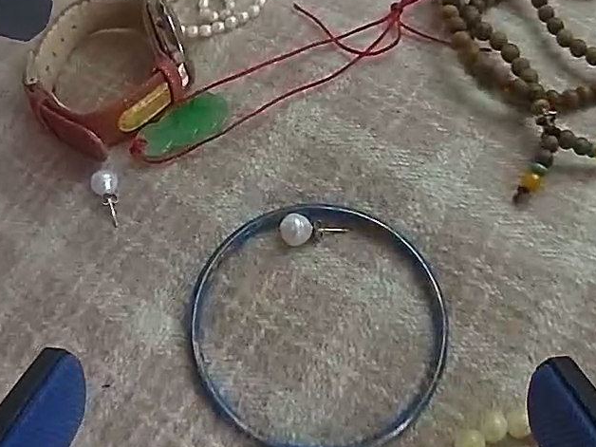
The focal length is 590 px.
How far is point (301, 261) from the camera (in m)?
0.162
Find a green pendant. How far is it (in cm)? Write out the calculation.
Location: (194, 119)
Opposite edges: (137, 148), (227, 103)
Span in the image = sqrt((227 - 137)^2 + (148 - 103)^2) = 101 px
Real span: about 3.2 cm
Depth = focal length * real span / span in the image = 590 * 3.2 / 101 = 18.7 cm
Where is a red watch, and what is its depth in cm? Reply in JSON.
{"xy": [104, 127], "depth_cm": 17.1}
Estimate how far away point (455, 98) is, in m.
0.185
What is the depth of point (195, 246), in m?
0.165
